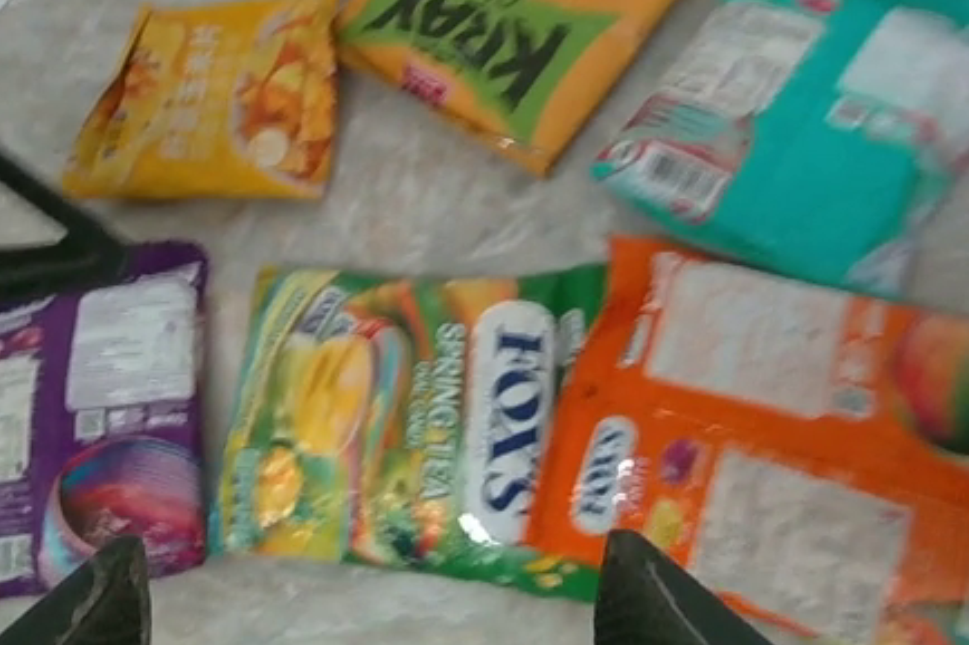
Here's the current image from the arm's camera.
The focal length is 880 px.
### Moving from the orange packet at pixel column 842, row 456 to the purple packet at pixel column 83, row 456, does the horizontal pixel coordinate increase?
No.

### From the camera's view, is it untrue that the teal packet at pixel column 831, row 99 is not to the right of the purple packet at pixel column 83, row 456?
Yes.

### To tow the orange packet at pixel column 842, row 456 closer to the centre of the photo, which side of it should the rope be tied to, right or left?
Left.

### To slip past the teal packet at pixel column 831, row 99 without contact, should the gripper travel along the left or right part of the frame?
Left.

